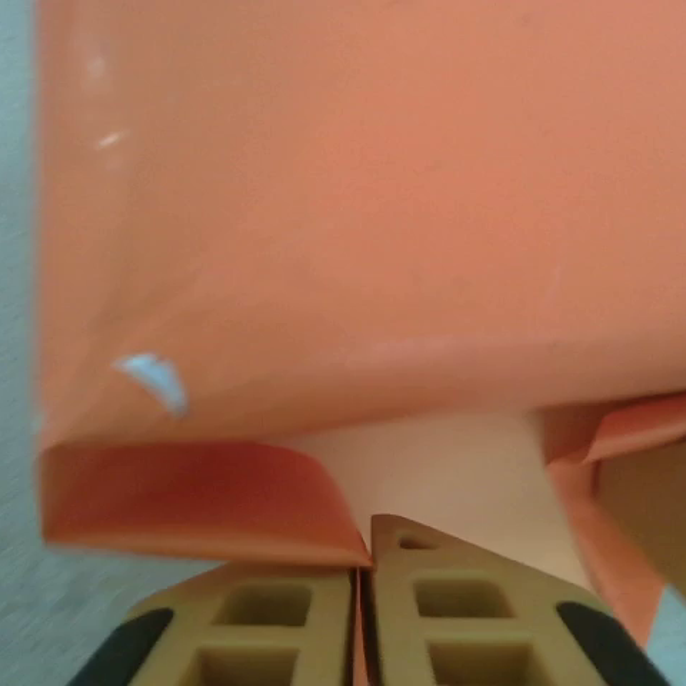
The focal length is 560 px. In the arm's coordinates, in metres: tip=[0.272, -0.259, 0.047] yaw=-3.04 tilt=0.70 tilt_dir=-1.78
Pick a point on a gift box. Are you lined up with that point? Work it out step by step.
Gift box: at (455, 460)
Going straight down, the gripper lands at: (326, 522)
Offset right in the picture ~ 0.032 m
Offset up in the picture ~ 0.014 m
Picture right, in the arm's axes = (cos(yaw), sin(yaw)) = (cos(-3.04), sin(-3.04)) = (-0.995, -0.101)
Picture up, in the arm's axes = (-sin(yaw), cos(yaw)) = (0.101, -0.995)
Move = offset right * picture right + offset up * picture up = 0.032 * (-0.995, -0.101) + 0.014 * (0.101, -0.995) = (-0.030, -0.017) m
New position = tip + move = (0.272, -0.259) + (-0.030, -0.017) = (0.242, -0.276) m
Distance to move = sqrt((-0.030)**2 + (-0.017)**2) = 0.034 m
Lined up (within 0.02 m)? 0.034 >= 0.02, so no
